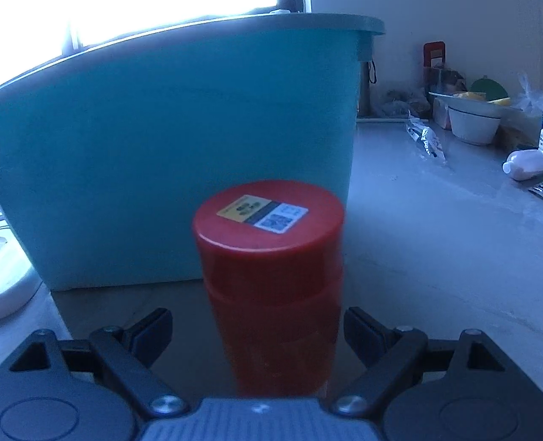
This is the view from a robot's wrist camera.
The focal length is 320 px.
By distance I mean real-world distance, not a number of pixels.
Operator: Let me check the distance from the spot at pixel (230, 137) to the spot at pixel (85, 124). Roughly is fine. Say it as you would aloud.
Robot: Eighty-one millimetres
Operator: Can the camera see the white bowl right now? Answer yes or no.
Robot: Yes
Operator: How do the teal storage bin located at (170, 157) and the spot at pixel (474, 177) compare, which is closer to the camera?
Robot: The teal storage bin located at (170, 157)
Operator: At what distance from the camera does the red canister appear? Roughly is fine. Say it as you would aloud.
Robot: Eighty-one millimetres
Operator: Determine the distance from the spot at pixel (186, 417) to the spot at pixel (238, 190). Roughly is fine. Say it as you would aloud.
Robot: Seventy millimetres
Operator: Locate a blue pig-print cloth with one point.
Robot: Not visible
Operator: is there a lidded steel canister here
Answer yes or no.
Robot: No
